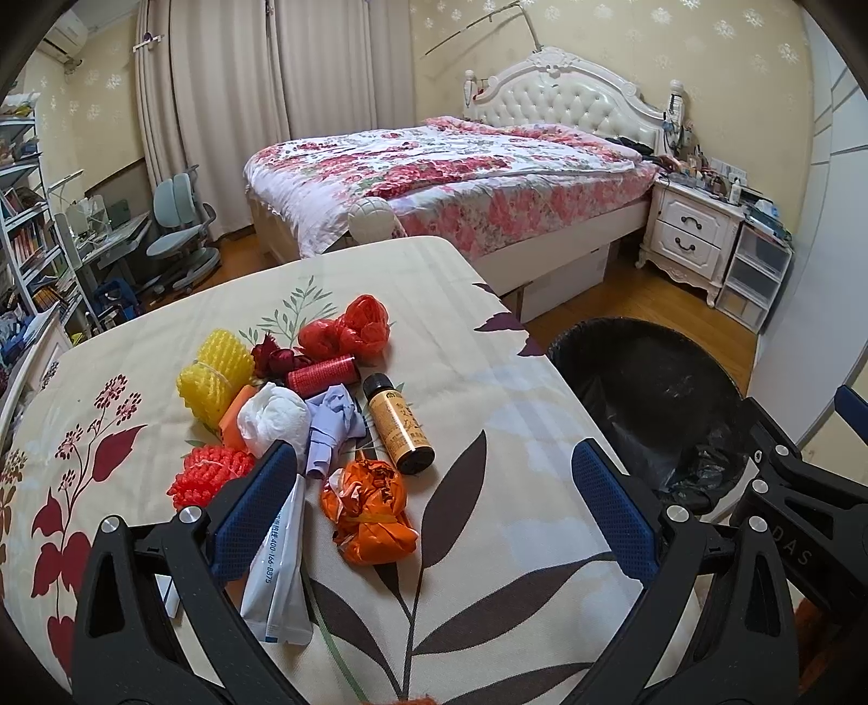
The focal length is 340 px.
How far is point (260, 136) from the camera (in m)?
2.050
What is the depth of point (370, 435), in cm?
21.0
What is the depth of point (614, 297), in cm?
144.8
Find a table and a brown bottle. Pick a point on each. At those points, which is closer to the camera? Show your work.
Table: pixel (489, 380), depth ≈ 24.5 cm
Brown bottle: pixel (399, 423), depth ≈ 18.9 cm
Compare the depths: 18.9 < 24.5
Closer to the camera: brown bottle
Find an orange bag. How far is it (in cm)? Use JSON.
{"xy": [369, 505], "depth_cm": 13.9}
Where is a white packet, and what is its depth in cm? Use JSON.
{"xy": [280, 575], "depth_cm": 11.5}
